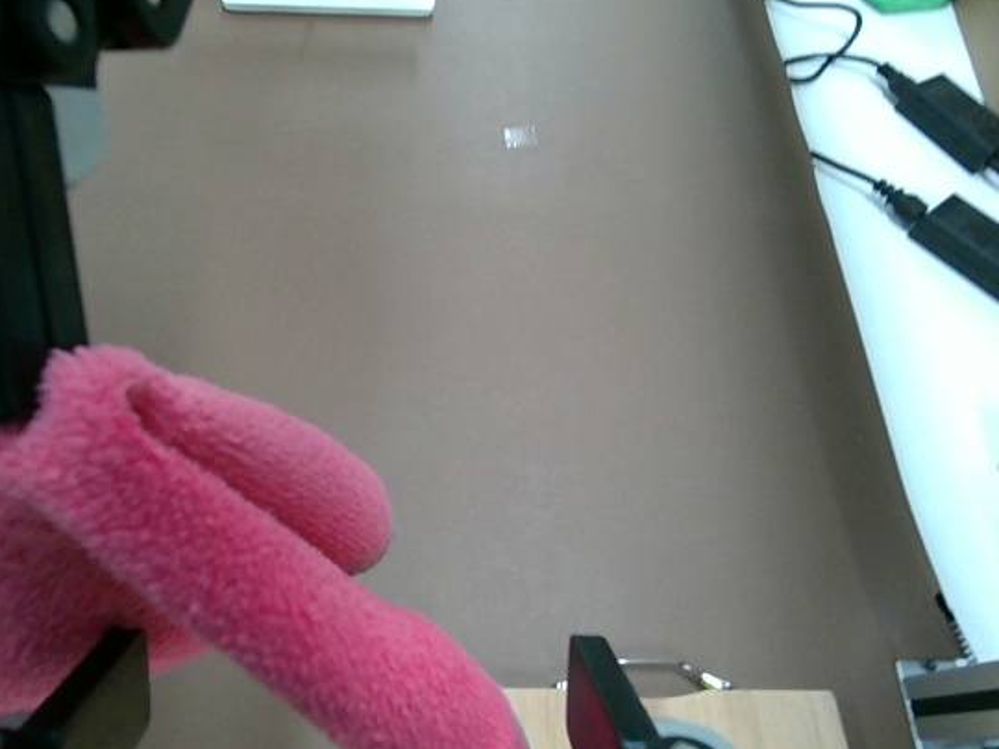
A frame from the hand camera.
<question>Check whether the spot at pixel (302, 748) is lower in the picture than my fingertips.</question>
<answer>yes</answer>
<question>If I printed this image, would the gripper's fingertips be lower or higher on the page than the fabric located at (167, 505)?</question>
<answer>lower</answer>
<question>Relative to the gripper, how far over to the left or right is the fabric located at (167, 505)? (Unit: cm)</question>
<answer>left 2.7</answer>
